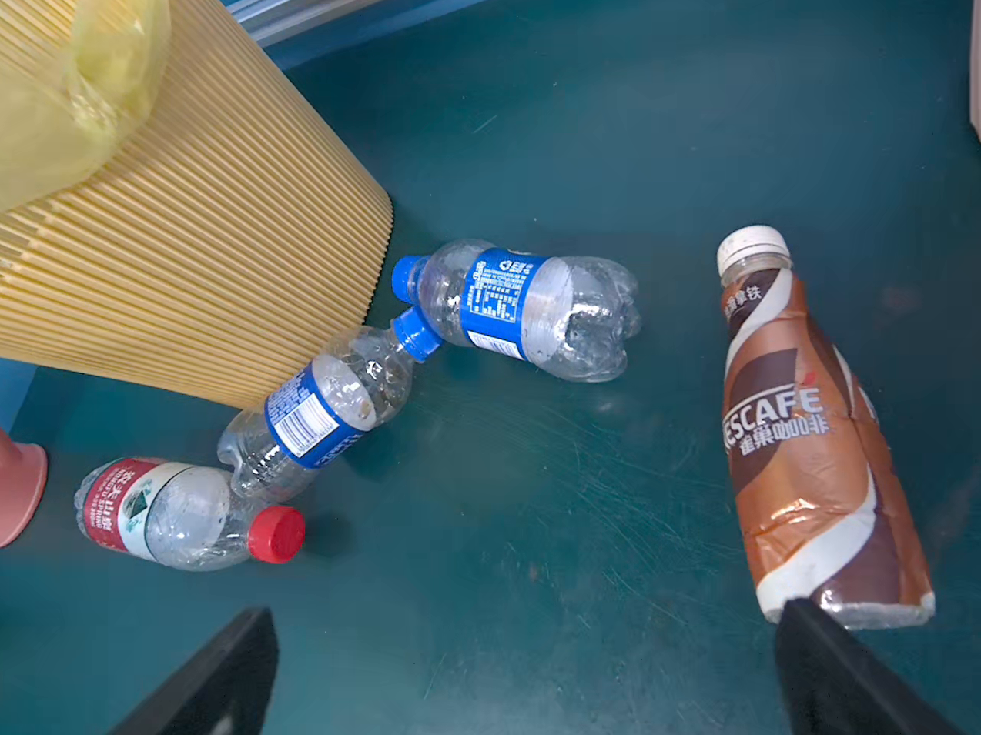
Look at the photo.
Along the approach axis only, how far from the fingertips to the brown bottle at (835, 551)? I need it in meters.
0.061 metres.
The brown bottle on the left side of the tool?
No.
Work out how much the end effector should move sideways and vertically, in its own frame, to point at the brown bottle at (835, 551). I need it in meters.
Right 0.111 metres / down 0.050 metres.
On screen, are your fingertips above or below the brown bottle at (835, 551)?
Below.
